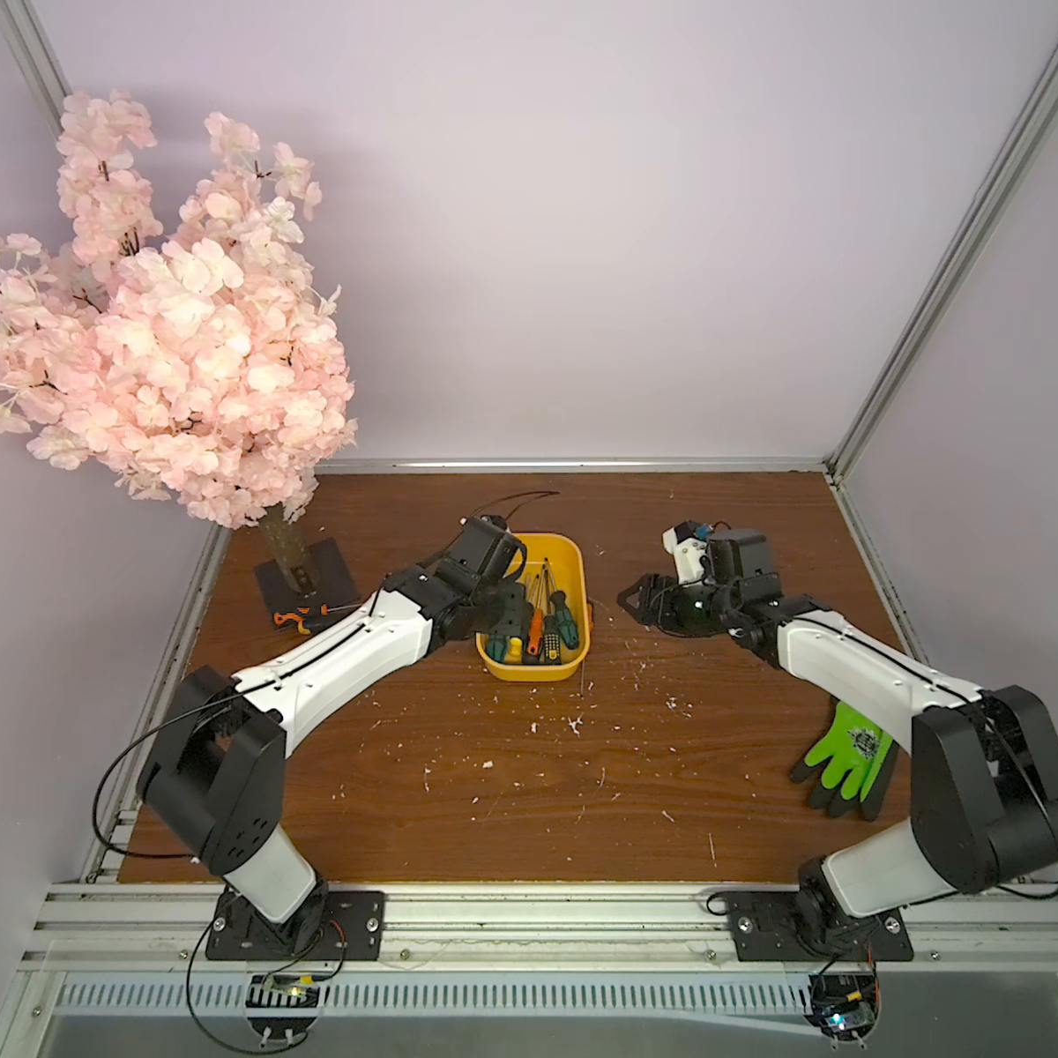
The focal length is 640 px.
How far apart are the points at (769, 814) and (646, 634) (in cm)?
29.3
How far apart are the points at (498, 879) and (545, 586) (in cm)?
43.5
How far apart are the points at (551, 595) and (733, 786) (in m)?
0.37
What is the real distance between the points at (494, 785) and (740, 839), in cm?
32.1
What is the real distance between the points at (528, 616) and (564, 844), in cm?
32.4
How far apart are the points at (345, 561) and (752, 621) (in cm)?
68.8
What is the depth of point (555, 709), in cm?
92.7
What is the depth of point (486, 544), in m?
0.67
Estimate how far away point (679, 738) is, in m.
0.90
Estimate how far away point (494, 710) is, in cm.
92.3
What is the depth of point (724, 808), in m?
0.84
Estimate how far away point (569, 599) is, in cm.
103.3
